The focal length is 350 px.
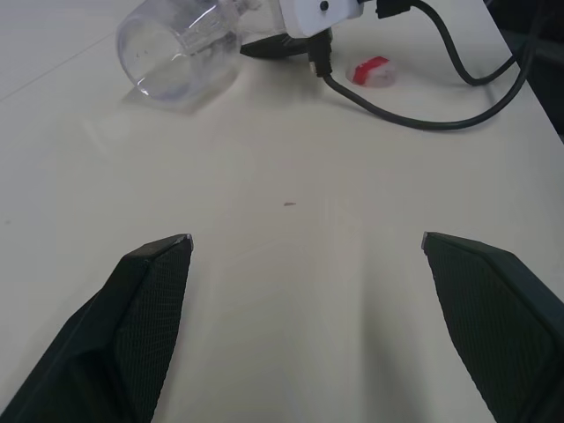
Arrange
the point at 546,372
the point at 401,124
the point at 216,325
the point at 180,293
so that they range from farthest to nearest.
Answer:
the point at 401,124 > the point at 216,325 > the point at 180,293 > the point at 546,372

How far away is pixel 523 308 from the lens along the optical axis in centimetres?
6.3

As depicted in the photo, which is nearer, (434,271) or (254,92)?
(434,271)

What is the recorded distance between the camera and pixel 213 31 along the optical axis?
0.814ft

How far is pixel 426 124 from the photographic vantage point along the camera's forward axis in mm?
235

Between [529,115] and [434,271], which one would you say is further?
[529,115]

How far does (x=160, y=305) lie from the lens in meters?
0.08

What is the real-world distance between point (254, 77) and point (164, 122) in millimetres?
87

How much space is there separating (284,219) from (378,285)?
0.183 feet

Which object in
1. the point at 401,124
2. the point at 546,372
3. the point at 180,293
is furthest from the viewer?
the point at 401,124

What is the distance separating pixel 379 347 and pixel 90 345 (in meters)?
0.11

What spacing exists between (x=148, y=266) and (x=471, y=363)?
7.4 cm

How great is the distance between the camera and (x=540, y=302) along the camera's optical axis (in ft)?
0.21

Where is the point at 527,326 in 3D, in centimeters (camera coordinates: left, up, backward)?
(-4.4, -2.1, -6.2)

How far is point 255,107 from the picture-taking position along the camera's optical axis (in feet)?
0.83

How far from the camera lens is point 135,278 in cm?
7.1

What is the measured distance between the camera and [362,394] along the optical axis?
0.12 m

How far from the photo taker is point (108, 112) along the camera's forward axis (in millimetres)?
243

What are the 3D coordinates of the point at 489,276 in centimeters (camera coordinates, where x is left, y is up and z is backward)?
(-4.4, -1.3, -7.2)

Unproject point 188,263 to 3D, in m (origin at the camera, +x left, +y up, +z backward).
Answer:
(0.027, -0.015, -0.102)

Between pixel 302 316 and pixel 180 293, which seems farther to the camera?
pixel 302 316

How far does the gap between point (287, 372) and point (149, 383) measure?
6.9cm

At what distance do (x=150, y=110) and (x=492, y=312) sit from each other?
0.796ft
